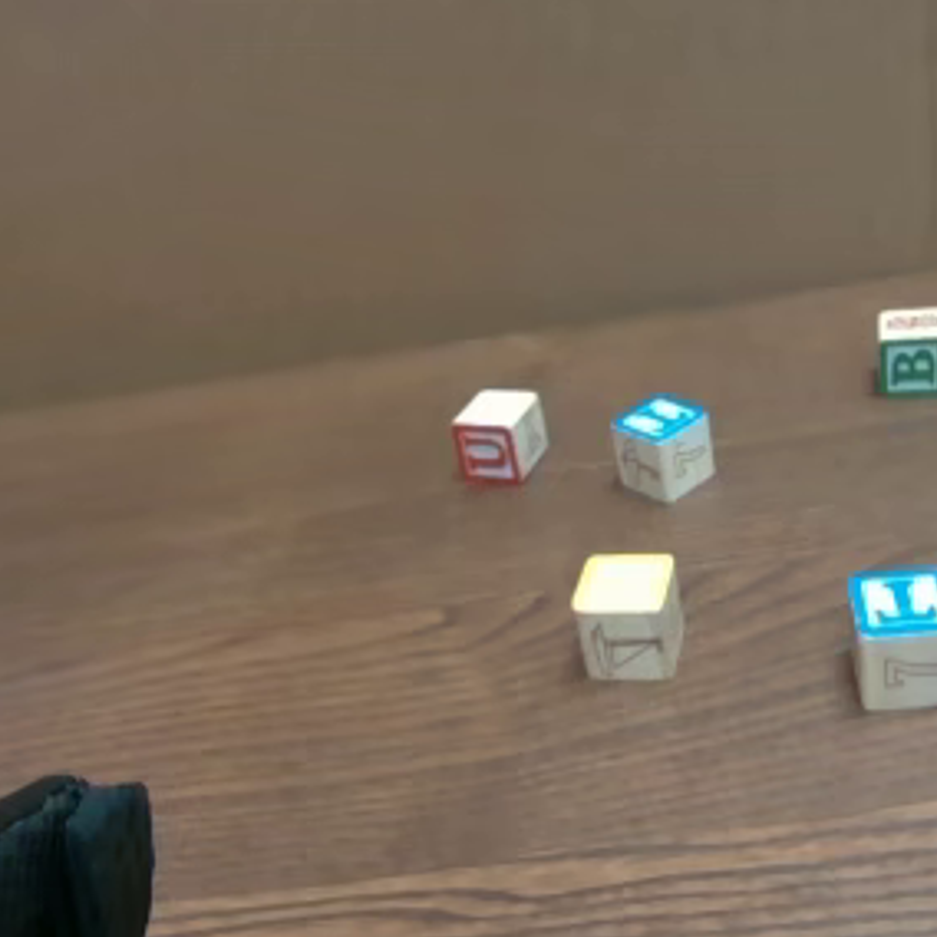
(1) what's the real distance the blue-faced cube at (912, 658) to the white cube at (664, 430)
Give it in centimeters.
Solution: My estimate is 15.6 centimeters.
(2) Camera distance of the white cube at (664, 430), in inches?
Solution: It's 17.1 inches away.
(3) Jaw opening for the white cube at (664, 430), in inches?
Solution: I'd say 1.5 inches.
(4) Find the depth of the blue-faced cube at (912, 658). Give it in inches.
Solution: Looks like 12.3 inches.
